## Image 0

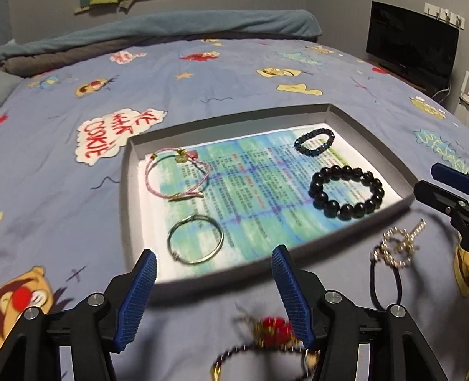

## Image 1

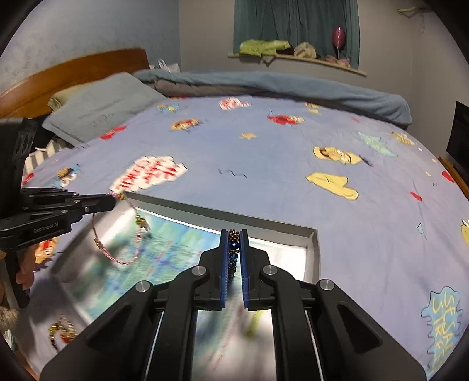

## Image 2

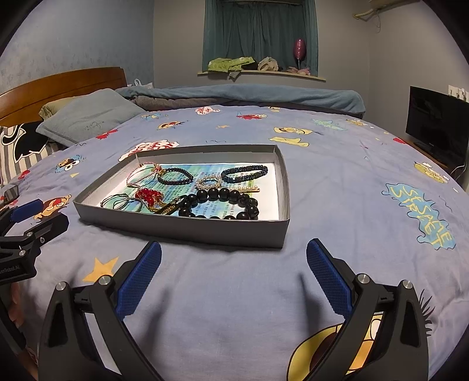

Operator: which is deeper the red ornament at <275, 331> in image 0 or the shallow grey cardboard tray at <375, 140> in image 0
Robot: the shallow grey cardboard tray
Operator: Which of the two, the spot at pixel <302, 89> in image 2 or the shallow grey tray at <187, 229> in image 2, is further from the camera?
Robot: the spot at pixel <302, 89> in image 2
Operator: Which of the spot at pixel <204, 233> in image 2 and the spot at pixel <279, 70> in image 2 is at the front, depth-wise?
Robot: the spot at pixel <204, 233> in image 2
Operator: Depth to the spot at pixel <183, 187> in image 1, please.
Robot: 30.8 cm
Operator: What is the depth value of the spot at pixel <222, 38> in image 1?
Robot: 154.6 cm
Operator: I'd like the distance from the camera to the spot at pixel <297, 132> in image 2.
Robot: 51.5 cm
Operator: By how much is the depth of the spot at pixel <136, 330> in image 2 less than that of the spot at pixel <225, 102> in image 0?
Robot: 29.9 cm
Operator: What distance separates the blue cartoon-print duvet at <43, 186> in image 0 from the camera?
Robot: 23.0 cm
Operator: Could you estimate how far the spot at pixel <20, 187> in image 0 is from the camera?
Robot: 22.4 cm
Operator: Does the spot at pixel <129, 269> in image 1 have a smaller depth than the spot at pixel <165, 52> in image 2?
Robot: yes
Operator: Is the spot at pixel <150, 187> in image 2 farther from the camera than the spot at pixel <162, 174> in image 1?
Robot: no
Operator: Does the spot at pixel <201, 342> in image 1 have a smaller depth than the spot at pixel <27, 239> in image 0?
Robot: yes
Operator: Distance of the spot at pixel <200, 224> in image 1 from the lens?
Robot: 23.0 cm
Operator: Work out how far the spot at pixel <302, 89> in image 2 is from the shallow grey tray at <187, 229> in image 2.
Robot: 123.2 cm
